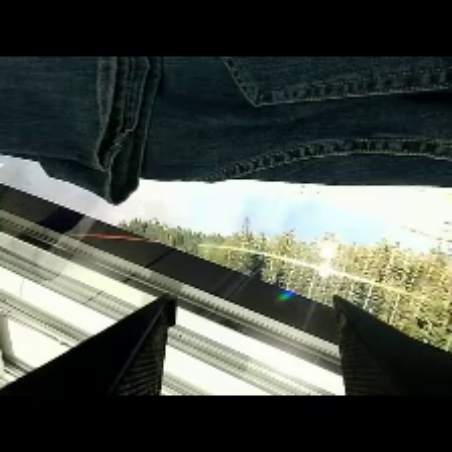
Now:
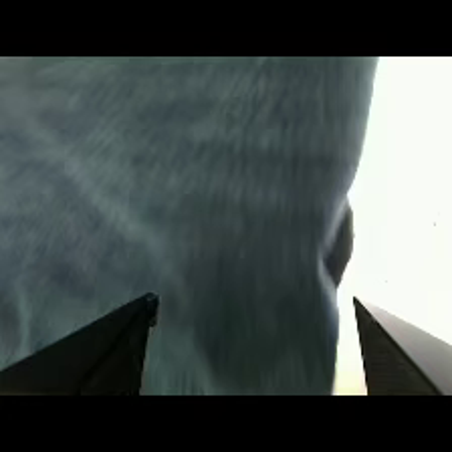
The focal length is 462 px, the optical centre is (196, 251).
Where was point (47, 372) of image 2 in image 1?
on the gripper
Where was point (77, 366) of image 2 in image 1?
on the gripper
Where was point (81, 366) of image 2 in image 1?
on the gripper
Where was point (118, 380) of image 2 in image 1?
on the gripper
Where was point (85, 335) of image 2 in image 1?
on the gripper
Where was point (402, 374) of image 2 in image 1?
on the gripper
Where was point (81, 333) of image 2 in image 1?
on the gripper
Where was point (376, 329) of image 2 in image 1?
on the gripper
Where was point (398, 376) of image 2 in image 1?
on the gripper
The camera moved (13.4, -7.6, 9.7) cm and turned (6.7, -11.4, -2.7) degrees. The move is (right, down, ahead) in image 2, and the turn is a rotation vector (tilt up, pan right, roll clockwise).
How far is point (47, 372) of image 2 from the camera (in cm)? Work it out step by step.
Match in image 1: it moves with the camera, so can't triangulate
Depth by eye ≈ 10.8 cm
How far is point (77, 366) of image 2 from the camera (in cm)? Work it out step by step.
Match in image 1: it moves with the camera, so can't triangulate
Depth by eye ≈ 11.1 cm
